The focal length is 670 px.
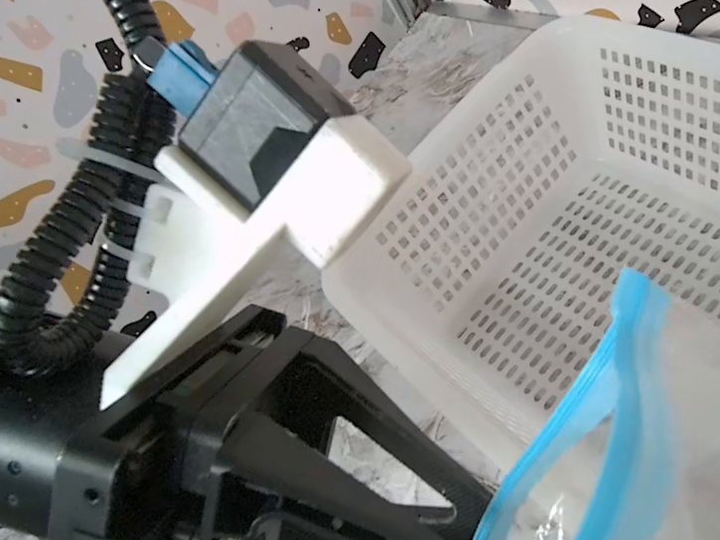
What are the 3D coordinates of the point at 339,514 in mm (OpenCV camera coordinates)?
(-4, 57, 168)

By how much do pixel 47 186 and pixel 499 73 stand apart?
1.464 feet

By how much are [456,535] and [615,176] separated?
1.221 feet

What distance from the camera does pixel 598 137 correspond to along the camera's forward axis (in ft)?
1.661

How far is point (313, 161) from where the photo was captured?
0.152 meters

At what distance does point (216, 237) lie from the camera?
0.169 metres

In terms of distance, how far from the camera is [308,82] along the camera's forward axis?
0.156 meters

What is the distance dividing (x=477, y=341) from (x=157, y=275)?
338mm

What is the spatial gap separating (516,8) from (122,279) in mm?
639

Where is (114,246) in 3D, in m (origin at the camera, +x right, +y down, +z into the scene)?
(-0.060, -0.005, 0.187)

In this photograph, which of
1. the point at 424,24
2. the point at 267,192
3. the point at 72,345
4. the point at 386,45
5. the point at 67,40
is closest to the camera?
the point at 267,192

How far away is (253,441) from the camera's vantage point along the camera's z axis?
6.76 inches

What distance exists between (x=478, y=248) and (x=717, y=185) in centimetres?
17.9

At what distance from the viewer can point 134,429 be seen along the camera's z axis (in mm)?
170

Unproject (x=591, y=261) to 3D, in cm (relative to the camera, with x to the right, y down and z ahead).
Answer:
(17.1, -0.6, 46.9)

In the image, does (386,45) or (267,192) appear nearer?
(267,192)

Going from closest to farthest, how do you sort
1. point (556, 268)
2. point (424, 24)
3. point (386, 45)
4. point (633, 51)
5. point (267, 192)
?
point (267, 192), point (633, 51), point (556, 268), point (424, 24), point (386, 45)

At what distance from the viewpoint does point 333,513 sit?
16.7cm

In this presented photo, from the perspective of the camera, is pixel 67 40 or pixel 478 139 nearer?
pixel 478 139

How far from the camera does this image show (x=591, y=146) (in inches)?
20.21

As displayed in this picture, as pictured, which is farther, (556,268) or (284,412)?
(556,268)

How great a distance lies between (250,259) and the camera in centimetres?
16.2

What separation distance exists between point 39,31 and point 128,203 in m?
0.554
